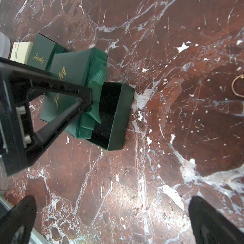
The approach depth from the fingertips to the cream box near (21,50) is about 32.1 centimetres.
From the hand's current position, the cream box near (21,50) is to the left.
